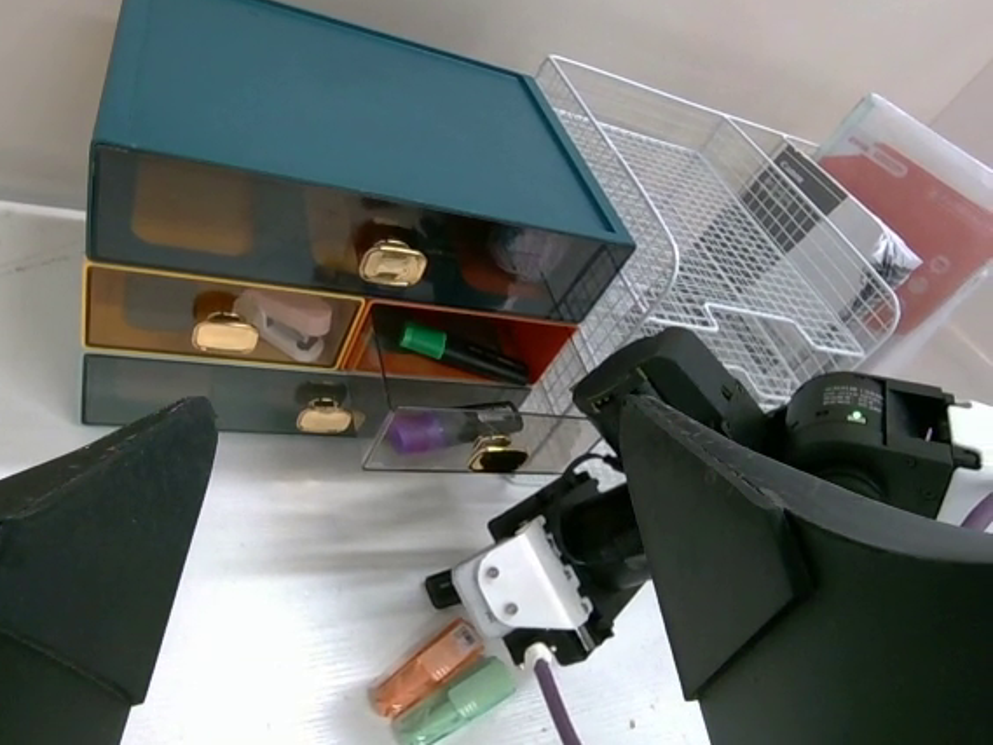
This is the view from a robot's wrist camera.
How far to the left or right of where the gripper is pointing is the green-capped highlighter at column 487, row 684? [m] Just the number. Count right as positive.
0.037

How far to the left or right of where the gripper is pointing is the teal drawer box at column 281, row 143? [m] Just the number. Count right as positive.
-0.081

Distance of the green-capped highlighter at column 487, row 684 from the lens? [m] Just the number.
0.438

distance from camera to the teal drawer box at column 281, row 143? [m] Just the number.
0.379

